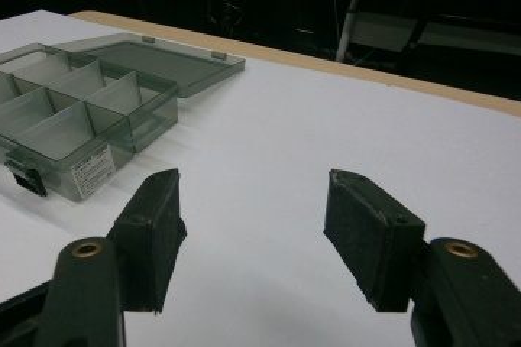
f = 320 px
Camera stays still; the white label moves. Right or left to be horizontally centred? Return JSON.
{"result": "right"}
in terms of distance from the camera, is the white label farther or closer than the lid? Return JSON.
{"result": "closer"}
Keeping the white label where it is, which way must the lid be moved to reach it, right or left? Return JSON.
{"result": "left"}
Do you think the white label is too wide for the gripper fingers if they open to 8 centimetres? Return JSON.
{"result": false}
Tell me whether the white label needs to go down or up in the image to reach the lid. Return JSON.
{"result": "up"}
